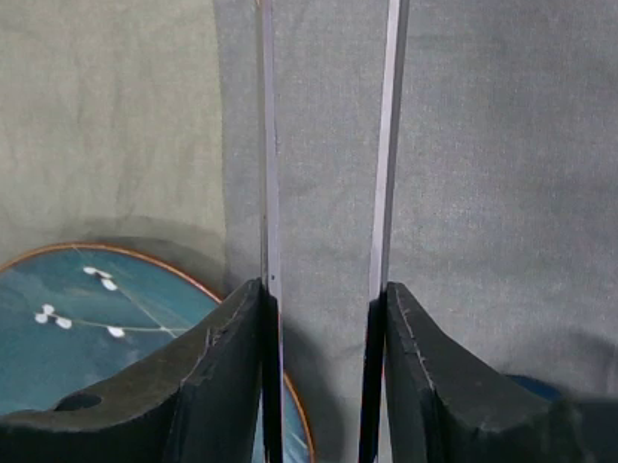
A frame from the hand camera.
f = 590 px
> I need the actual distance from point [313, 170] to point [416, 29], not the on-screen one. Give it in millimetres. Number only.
76
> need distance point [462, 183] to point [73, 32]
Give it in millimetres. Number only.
196
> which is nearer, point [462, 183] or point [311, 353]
point [462, 183]
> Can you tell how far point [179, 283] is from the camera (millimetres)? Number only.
282
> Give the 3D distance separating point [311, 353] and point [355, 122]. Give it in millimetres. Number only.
116
